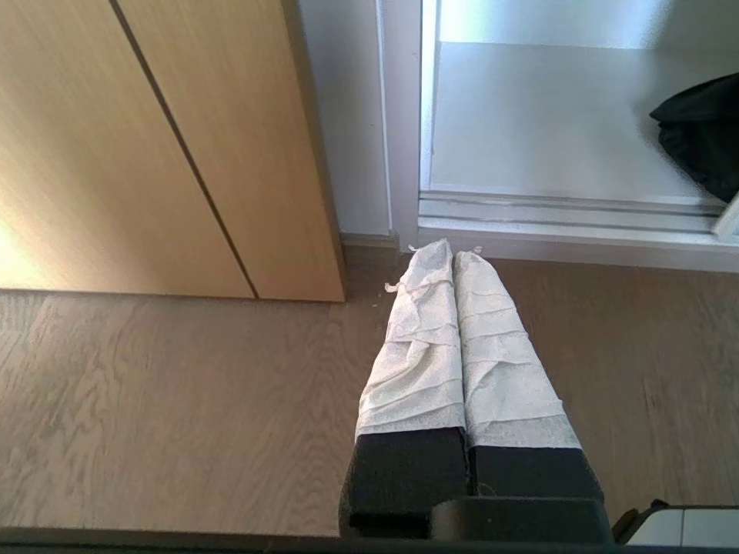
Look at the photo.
From the lens, the door track @ x=569, y=211 is about 0.87 m away.
Of the wood floor @ x=138, y=401 and the light wood cabinet @ x=100, y=138, the one farther from the camera is the wood floor.
Going straight from the surface at x=613, y=207 to the surface at x=18, y=260 covers 1.00 m.
Seen from the camera, the surface at x=23, y=55 lies at a depth of 0.51 m.
The z-distance from the camera to the surface at x=613, y=207 is 0.86 m.
